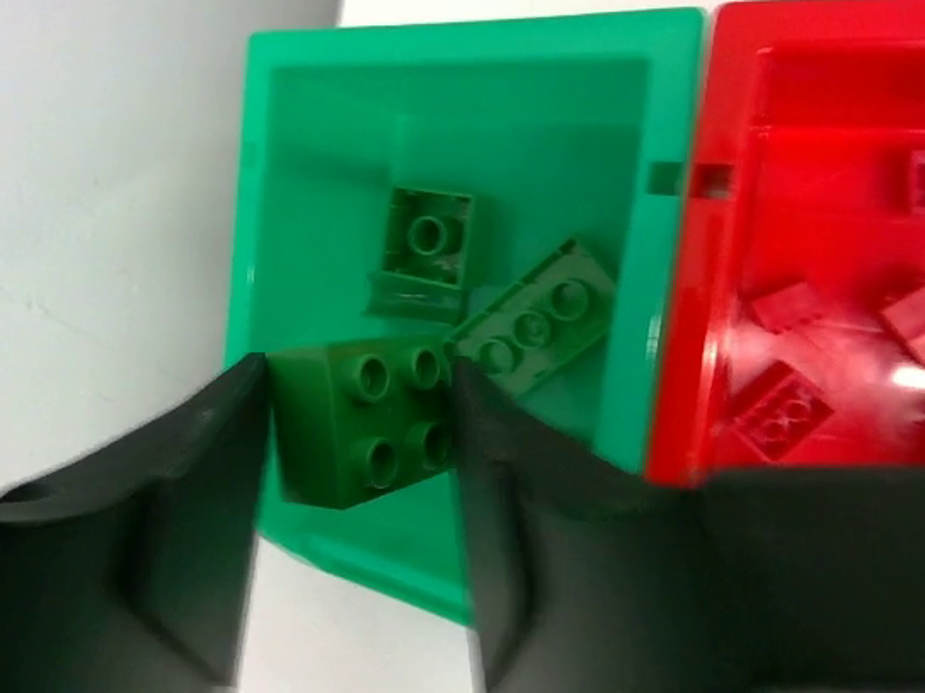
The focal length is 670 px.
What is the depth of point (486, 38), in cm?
15.5
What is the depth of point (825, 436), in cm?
18.1
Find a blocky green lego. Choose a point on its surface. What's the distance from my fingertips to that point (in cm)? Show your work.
Where the fingertips would meet: pixel (358, 366), depth ≈ 14.9 cm
Blocky green lego: pixel (363, 428), depth ≈ 12.8 cm
Forward = object depth - fingertip depth = 12.8 - 14.9 = -2.1 cm
Right of the fingertips ≈ 0.2 cm
Down from the fingertips ≈ 1.0 cm
Straight-line distance = sqrt(forward^2 + right^2 + down^2) = sqrt((-2.1)^2 + 0.2^2 + 1.0^2) = 2.3 cm
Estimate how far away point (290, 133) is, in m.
0.193
